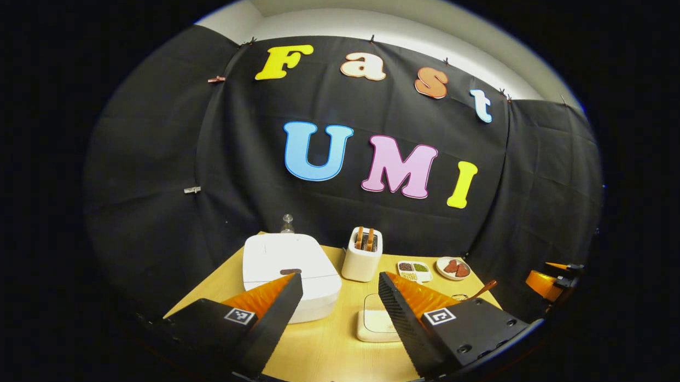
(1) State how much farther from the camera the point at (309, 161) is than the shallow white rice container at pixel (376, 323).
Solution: My estimate is 45.1 centimetres.
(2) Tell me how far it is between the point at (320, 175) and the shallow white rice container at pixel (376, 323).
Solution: ~72.8 centimetres
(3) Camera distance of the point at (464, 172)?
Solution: About 80.8 centimetres from the camera.
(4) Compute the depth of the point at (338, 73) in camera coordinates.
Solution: Depth: 71.9 centimetres.
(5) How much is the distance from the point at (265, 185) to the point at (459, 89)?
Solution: It's about 127.2 centimetres.
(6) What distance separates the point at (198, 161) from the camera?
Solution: 72.8 centimetres or so.
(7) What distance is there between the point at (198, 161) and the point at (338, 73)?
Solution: Just about 92.6 centimetres.
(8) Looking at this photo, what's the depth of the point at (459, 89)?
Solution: Somewhere near 67.4 centimetres.
